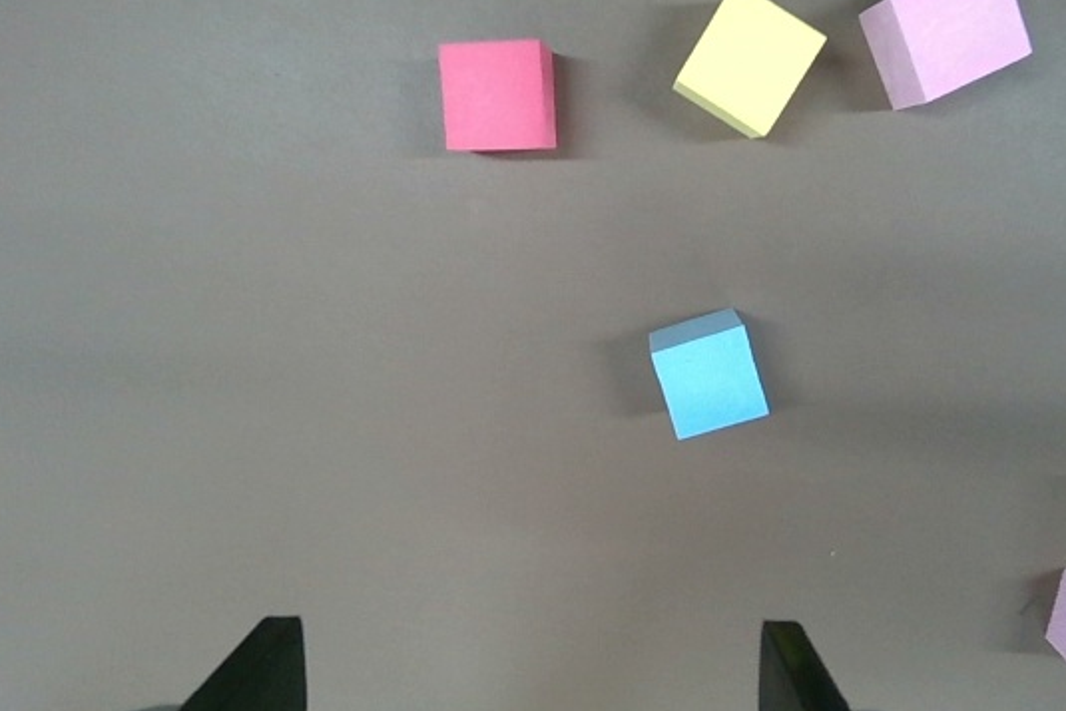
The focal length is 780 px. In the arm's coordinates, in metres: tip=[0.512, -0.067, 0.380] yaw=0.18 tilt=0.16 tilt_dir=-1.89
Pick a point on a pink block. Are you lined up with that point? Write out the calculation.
Pink block: at (953, 26)
Going straight down, the gripper lands at: (608, 335)
Error right in the picture ~ 0.193 m
Error up in the picture ~ 0.184 m
Picture right, in the arm's axes = (cos(yaw), sin(yaw)) = (cos(0.18), sin(0.18)) = (0.984, 0.179)
Picture up, in the arm's axes = (-sin(yaw), cos(yaw)) = (-0.179, 0.984)
Move = error right * picture right + error up * picture up = 0.193 * (0.984, 0.179) + 0.184 * (-0.179, 0.984) = (0.157, 0.216) m
Goal = tip + move = (0.512, -0.067) + (0.157, 0.216) = (0.669, 0.149) m
Length of the move = sqrt(0.157**2 + 0.216**2) = 0.267 m
Lined up (within 0.02 m)? 0.267 >= 0.02, so no
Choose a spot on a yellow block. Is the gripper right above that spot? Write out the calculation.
Yellow block: at (754, 54)
Going straight down, the gripper lands at: (608, 335)
Error right in the picture ~ 0.085 m
Error up in the picture ~ 0.172 m
Picture right, in the arm's axes = (cos(yaw), sin(yaw)) = (cos(0.18), sin(0.18)) = (0.984, 0.179)
Picture up, in the arm's axes = (-sin(yaw), cos(yaw)) = (-0.179, 0.984)
Move = error right * picture right + error up * picture up = 0.085 * (0.984, 0.179) + 0.172 * (-0.179, 0.984) = (0.053, 0.184) m
Goal = tip + move = (0.512, -0.067) + (0.053, 0.184) = (0.565, 0.117) m
Length of the move = sqrt(0.053**2 + 0.184**2) = 0.191 m
Lined up (within 0.02 m)? 0.191 >= 0.02, so no
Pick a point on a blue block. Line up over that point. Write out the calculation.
Blue block: at (704, 363)
Going straight down, the gripper lands at: (608, 335)
Error right in the picture ~ 0.061 m
Error up in the picture ~ -0.006 m
Picture right, in the arm's axes = (cos(yaw), sin(yaw)) = (cos(0.18), sin(0.18)) = (0.984, 0.179)
Picture up, in the arm's axes = (-sin(yaw), cos(yaw)) = (-0.179, 0.984)
Move = error right * picture right + error up * picture up = 0.061 * (0.984, 0.179) + (-0.006) * (-0.179, 0.984) = (0.061, 0.005) m
Goal = tip + move = (0.512, -0.067) + (0.061, 0.005) = (0.573, -0.062) m
Length of the move = sqrt(0.061**2 + 0.005**2) = 0.061 m
Lined up to begin with (within 0.02 m)? 0.061 >= 0.02, so no
